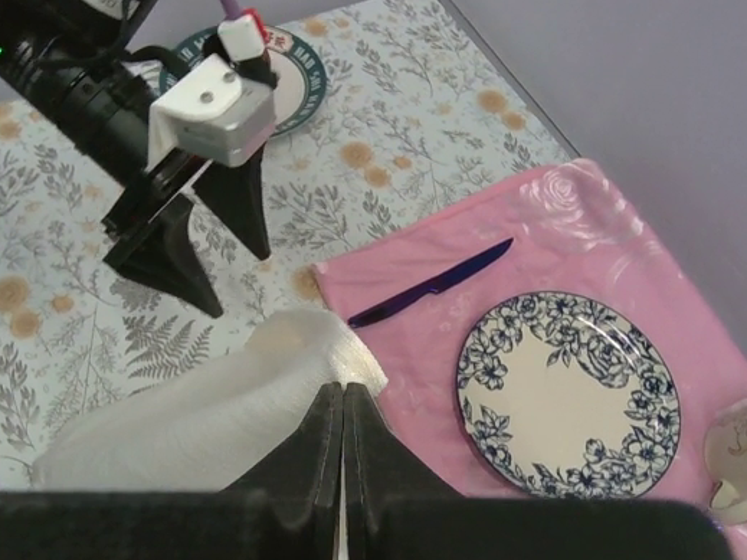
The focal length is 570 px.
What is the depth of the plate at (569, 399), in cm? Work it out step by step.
Physical size ≈ 21.4 cm
Opposite edges: (458, 395), (677, 395)
Apparent size = 677 − 458 = 219 px
Depth = focal length × physical size / apparent size = 570 × 21.4 / 219 = 55.7 cm
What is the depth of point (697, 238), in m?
0.612
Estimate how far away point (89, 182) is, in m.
0.627
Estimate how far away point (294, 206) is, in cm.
63.2
